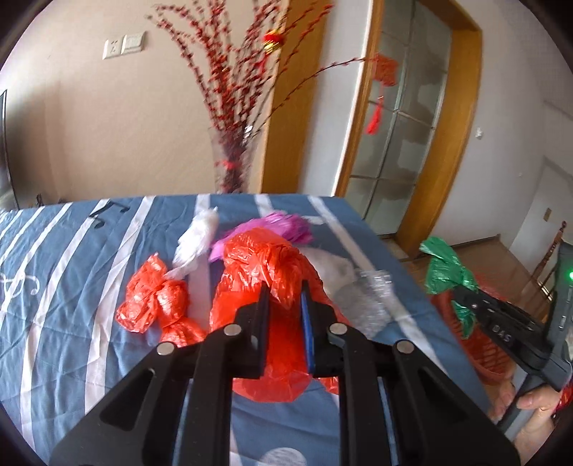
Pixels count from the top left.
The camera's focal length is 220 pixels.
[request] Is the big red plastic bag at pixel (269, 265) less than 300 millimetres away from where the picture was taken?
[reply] Yes.
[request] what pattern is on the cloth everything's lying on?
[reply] blue and white stripes
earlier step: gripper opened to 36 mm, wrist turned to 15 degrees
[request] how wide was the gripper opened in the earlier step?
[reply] 36 mm
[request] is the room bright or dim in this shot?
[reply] it's bright, with plenty of light on the walls and table.
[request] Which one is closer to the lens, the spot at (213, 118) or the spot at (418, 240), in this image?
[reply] The spot at (213, 118) is in front.
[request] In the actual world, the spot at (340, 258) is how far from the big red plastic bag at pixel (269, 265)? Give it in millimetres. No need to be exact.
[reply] Somewhere around 213 millimetres.
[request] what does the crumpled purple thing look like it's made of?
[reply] it looks like thin, crinkly plastic.
